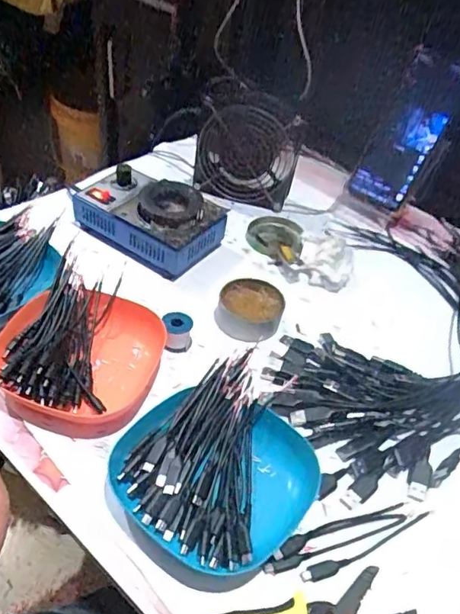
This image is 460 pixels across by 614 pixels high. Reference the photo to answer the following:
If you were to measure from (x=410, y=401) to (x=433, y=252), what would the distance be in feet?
0.84

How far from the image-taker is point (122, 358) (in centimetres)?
48.0

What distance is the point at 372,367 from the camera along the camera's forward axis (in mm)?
507

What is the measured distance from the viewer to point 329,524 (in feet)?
1.27

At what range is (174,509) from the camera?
0.36 meters

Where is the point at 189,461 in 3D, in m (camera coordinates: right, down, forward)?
(-0.030, 0.115, 0.380)

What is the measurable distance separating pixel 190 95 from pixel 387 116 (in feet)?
0.87

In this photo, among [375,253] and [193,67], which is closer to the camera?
[375,253]

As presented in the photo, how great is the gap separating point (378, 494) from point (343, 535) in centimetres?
4.9

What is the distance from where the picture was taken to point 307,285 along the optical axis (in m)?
0.59

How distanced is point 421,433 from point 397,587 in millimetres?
136

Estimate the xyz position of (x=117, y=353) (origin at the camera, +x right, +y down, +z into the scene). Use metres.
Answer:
(-0.105, 0.044, 0.482)

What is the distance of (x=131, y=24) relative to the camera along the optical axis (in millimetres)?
819

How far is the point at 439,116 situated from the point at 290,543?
0.49 metres

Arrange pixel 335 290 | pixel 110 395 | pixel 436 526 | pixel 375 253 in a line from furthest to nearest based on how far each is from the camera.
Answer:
pixel 375 253, pixel 335 290, pixel 110 395, pixel 436 526

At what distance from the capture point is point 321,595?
1.128 ft

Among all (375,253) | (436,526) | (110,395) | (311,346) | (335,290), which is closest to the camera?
(436,526)

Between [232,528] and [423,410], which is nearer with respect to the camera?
[232,528]

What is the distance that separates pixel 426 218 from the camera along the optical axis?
0.69 meters

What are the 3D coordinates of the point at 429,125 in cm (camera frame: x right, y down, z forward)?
(21.4, -19.3, 64.7)

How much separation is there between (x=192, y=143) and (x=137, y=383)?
17.79 inches

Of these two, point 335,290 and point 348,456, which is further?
point 335,290

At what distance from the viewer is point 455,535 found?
0.40m
